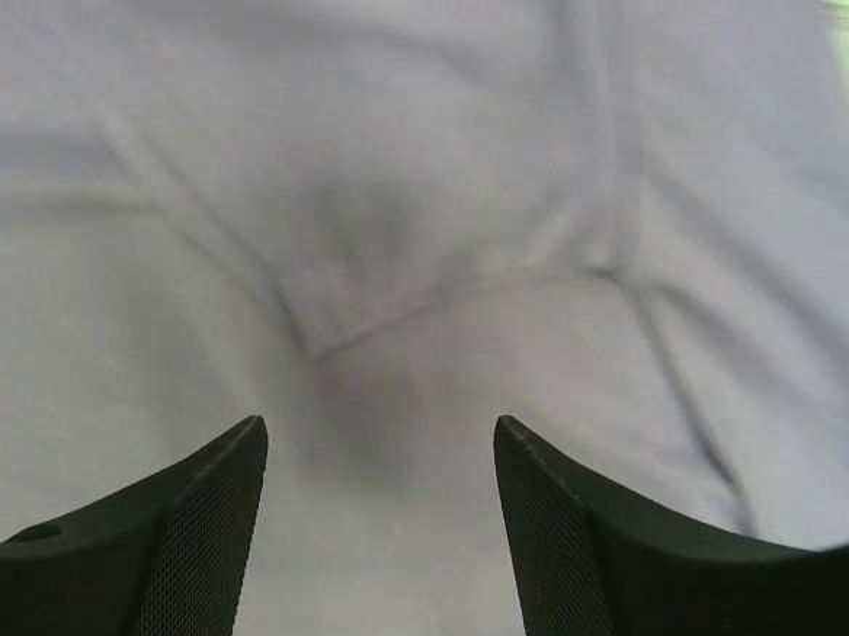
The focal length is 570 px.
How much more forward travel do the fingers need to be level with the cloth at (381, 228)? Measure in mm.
68 mm
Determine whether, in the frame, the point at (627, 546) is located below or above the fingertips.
below
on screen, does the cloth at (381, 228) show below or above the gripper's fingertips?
above
